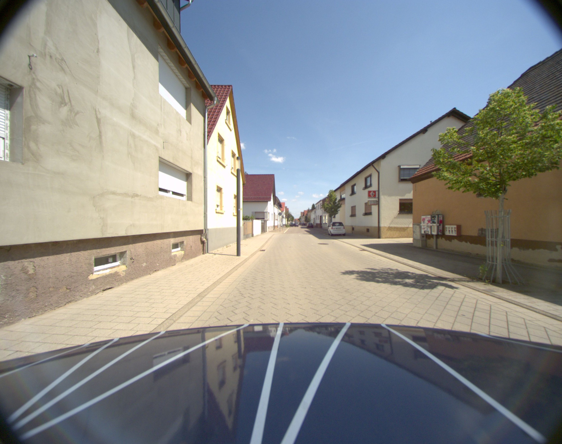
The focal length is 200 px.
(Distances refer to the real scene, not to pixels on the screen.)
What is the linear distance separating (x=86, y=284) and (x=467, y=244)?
42.8 feet

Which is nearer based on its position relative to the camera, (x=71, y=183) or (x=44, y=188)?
(x=44, y=188)

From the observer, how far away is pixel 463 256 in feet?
28.7

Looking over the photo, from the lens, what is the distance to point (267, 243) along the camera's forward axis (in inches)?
611

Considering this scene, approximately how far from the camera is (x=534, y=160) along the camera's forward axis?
3.96m

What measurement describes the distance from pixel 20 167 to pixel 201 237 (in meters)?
5.99

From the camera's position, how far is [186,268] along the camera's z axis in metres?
7.17

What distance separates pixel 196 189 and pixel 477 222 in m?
11.8

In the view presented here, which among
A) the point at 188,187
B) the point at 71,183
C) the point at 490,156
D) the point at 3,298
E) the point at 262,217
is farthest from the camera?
the point at 262,217

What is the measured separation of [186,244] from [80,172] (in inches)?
169

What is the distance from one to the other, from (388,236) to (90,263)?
61.1 ft

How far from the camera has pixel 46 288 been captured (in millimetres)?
3206

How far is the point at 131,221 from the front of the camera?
187 inches

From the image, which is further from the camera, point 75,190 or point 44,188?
point 75,190

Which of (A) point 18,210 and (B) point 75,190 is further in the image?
(B) point 75,190

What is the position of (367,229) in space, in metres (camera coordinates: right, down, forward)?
(8.90, 0.53, 20.47)

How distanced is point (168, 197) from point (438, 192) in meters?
12.7

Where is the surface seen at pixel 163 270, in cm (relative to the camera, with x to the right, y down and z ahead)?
(-372, 146, 617)

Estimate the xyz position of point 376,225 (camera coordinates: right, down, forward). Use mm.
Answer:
(8684, 97, 18232)

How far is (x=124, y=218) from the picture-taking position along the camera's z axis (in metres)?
4.53

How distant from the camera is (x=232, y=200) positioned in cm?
1348

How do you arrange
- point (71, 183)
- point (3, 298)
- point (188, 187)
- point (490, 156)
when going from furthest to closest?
point (188, 187) → point (490, 156) → point (71, 183) → point (3, 298)

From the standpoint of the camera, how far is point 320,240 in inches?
650
